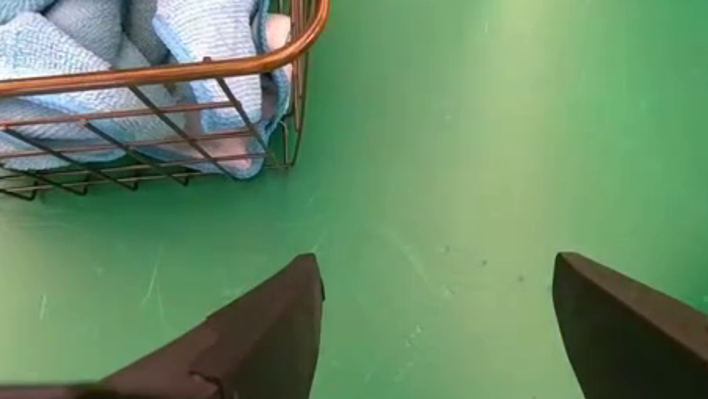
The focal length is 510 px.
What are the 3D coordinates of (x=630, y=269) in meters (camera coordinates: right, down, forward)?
(0.133, 0.033, 0.233)

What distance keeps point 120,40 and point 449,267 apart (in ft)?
0.573

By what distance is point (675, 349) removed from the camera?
6.4 cm

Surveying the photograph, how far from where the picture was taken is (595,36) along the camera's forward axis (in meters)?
0.278

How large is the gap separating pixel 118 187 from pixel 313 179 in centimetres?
10.0

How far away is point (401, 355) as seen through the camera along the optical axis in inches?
8.99

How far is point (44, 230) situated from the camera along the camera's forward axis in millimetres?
262

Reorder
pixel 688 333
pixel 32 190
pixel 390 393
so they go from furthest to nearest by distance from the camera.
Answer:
pixel 32 190, pixel 390 393, pixel 688 333

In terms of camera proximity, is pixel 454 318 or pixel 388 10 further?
pixel 388 10

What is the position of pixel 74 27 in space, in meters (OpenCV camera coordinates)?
(-0.106, -0.065, 0.199)

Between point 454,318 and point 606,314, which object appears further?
point 454,318

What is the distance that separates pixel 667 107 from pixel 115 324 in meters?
0.300

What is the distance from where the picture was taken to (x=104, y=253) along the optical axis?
0.255m

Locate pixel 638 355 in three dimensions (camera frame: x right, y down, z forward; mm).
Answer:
(43, 23, 73)

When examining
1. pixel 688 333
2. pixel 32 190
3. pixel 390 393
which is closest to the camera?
pixel 688 333

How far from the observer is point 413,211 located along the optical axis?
25.1 centimetres

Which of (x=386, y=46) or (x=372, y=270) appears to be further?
(x=386, y=46)

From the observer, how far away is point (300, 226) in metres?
0.253

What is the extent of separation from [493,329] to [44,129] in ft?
0.656

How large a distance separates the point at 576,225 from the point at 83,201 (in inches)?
9.76

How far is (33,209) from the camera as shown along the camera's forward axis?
0.266m

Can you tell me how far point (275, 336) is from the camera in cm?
7.5

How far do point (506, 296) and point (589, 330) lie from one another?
0.151 meters
